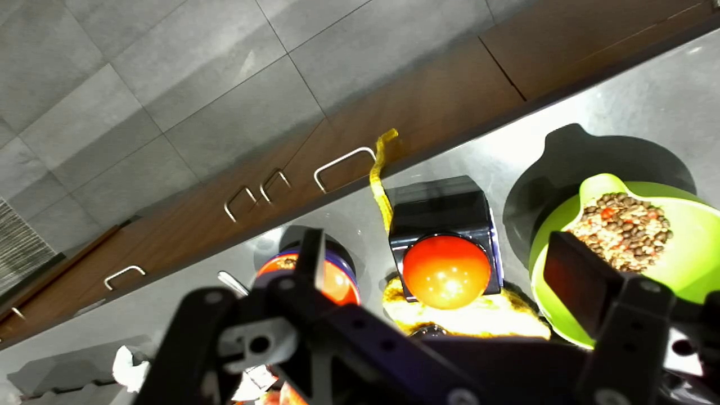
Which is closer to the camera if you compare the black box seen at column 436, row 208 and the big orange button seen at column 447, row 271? big orange button
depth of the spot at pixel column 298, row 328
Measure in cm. 10.3
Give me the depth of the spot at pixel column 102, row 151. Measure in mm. 1705
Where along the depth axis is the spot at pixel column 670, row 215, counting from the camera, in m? 0.436
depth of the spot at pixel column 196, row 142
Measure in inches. 63.2
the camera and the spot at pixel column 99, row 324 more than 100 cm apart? No
